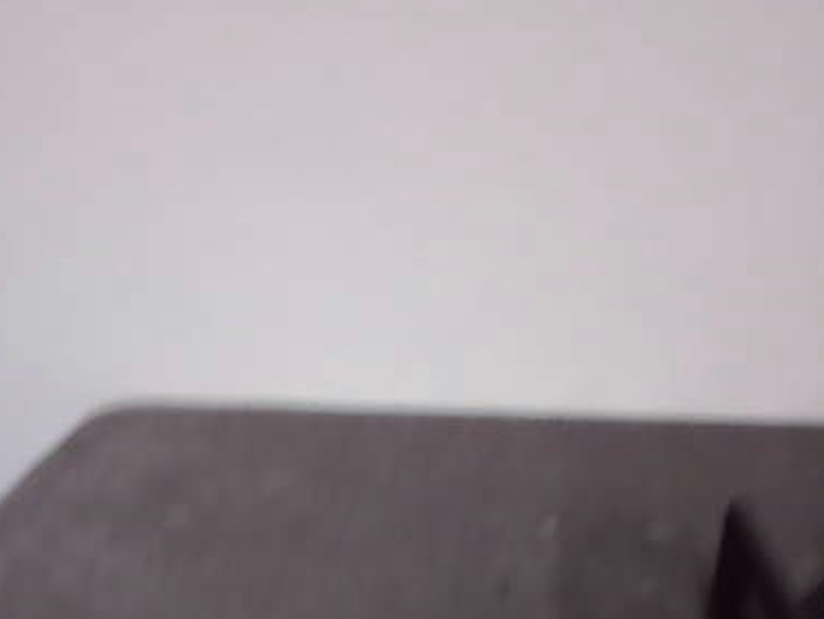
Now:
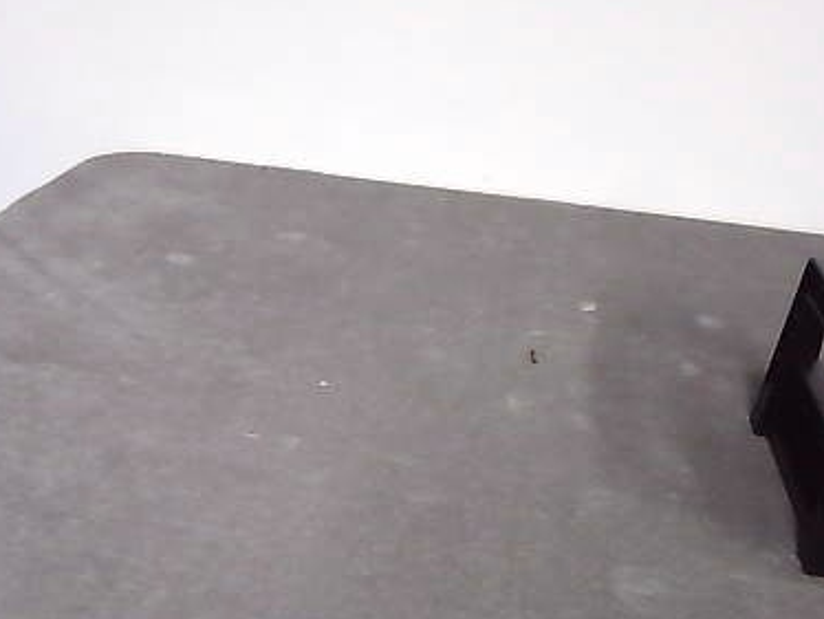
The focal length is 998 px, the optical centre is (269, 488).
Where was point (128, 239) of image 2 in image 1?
[130, 500]
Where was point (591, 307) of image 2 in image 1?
[552, 528]
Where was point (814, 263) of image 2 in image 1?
[732, 503]
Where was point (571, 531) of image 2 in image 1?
out of view
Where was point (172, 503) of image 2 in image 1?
out of view
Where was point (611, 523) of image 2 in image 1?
out of view
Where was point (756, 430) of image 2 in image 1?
out of view
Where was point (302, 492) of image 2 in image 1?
out of view
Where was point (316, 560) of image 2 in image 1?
out of view
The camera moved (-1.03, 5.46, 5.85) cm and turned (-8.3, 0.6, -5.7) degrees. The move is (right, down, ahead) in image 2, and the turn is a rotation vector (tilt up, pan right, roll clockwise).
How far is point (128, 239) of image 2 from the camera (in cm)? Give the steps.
In image 1: (130, 500)
Lens distortion: small
Without the rotation = (130, 500) rotated by (8.3, -0.6, 5.7) degrees = (125, 340)
Parallax in y = 340 − 239 = 101 px
Pixels from centre = 340 − 488 = -148 px
Depth = (focal length × move down − pixels from centre × move ahead) ÷ parallax = (998 × 5.46 − (-148) × 5.85) ÷ 101 = (5449.08 − (-865.8)) ÷ 101 = 6314.88 ÷ 101 = 62.5 cm
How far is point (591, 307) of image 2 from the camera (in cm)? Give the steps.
In image 1: (552, 528)
Lens distortion: small
Without the rotation = (552, 528) rotated by (8.3, -0.6, 5.7) degrees = (543, 411)
Parallax in y = 411 − 307 = 104 px
Pixels from centre = 411 − 488 = -77 px
Depth = (focal length × move down − pixels from centre × move ahead) ÷ parallax = (998 × 5.46 − (-77) × 5.85) ÷ 104 = (5449.08 − (-450.45)) ÷ 104 = 5899.53 ÷ 104 = 56.7 cm
